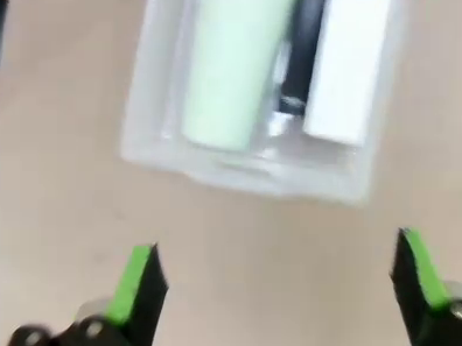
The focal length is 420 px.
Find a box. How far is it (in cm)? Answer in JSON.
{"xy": [349, 63], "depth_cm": 33.6}
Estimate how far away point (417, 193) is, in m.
0.41
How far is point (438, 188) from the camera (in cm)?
40.5
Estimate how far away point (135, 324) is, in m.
0.11
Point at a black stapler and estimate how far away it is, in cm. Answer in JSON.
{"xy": [305, 50], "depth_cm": 35.5}
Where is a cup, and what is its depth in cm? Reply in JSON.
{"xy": [233, 50], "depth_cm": 34.7}
